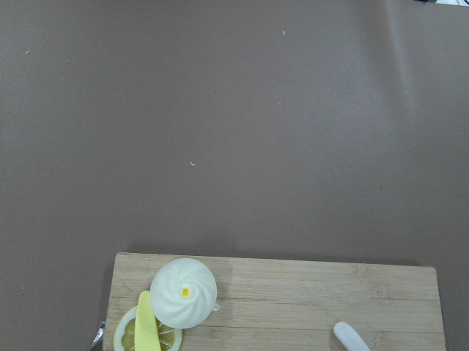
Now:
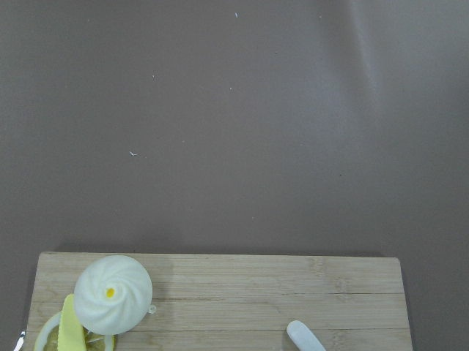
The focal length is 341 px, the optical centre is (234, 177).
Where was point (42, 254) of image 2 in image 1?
[118, 254]
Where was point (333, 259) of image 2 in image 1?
[375, 267]
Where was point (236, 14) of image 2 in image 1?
[283, 32]
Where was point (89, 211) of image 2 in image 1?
[155, 216]
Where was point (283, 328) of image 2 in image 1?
[330, 328]
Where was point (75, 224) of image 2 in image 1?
[142, 227]
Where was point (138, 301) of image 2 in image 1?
[207, 300]
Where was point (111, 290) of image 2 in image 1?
[186, 290]
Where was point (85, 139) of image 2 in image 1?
[149, 149]
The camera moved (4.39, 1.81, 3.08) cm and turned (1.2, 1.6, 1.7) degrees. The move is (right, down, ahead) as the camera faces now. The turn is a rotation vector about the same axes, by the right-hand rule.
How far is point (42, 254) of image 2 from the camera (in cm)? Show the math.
Match in image 1: (118, 254)
Lens distortion: small
Without the rotation = (118, 254) rotated by (-1.2, -1.6, -1.7) degrees = (109, 266)
Shift in x = 109 - 42 = 67 px
Pixels from centre = 109 - 234 = -125 px
Depth = (focal length * move right - pixels from centre * move ahead) / shift = (341 * 4.39 - (-125) * 3.08) / 67 = (1496.99 - (-385)) / 67 = 1881.99 / 67 = 28.1 cm
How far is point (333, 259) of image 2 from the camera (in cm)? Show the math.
Match in image 1: (375, 267)
Lens distortion: small
Without the rotation = (375, 267) rotated by (-1.2, -1.6, -1.7) degrees = (367, 270)
Shift in x = 367 - 333 = 34 px
Pixels from centre = 367 - 234 = 133 px
Depth = (focal length * move right - pixels from centre * move ahead) / shift = (341 * 4.39 - 133 * 3.08) / 34 = (1496.99 - 409.64) / 34 = 1087.35 / 34 = 32.0 cm
